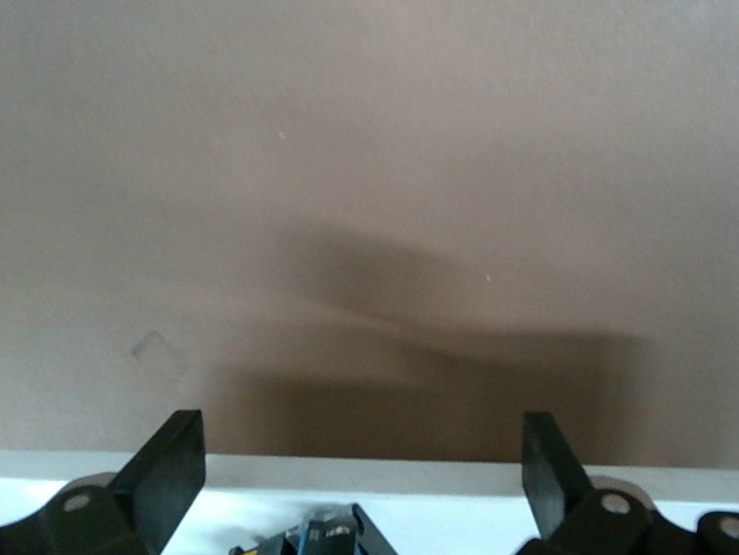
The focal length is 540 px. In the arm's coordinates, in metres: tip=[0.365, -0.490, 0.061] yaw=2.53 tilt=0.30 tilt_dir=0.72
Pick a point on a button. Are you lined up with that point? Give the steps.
Button: at (316, 544)
Where the gripper would land: (384, 321)
Error right in the image: about -0.015 m
Error up in the image: about -0.030 m
Image right, in the arm's axes = (cos(yaw), sin(yaw)) = (cos(2.53), sin(2.53)) = (-0.819, 0.574)
Image up, in the arm's axes = (-sin(yaw), cos(yaw)) = (-0.574, -0.819)
Move = error right * image right + error up * image up = -0.015 * (-0.819, 0.574) + (-0.030) * (-0.574, -0.819) = (0.030, 0.016) m
Goal = tip + move = (0.365, -0.490) + (0.030, 0.016) = (0.395, -0.474) m
Length of the move = sqrt(0.030^2 + 0.016^2) = 0.034 m
Lined up (within 0.02 m)? 0.034 >= 0.02, so no
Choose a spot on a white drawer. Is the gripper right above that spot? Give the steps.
White drawer: at (393, 473)
Where the gripper would land: (384, 321)
Error right in the image: about 0.008 m
Error up in the image: about -0.015 m
Image right, in the arm's axes = (cos(yaw), sin(yaw)) = (cos(2.53), sin(2.53)) = (-0.819, 0.574)
Image up, in the arm's axes = (-sin(yaw), cos(yaw)) = (-0.574, -0.819)
Move = error right * image right + error up * image up = 0.008 * (-0.819, 0.574) + (-0.015) * (-0.574, -0.819) = (0.002, 0.017) m
Goal = tip + move = (0.365, -0.490) + (0.002, 0.017) = (0.367, -0.473) m
Length of the move = sqrt(0.002^2 + 0.017^2) = 0.017 m
Lined up (within 0.02 m)? 0.017 < 0.02, so yes
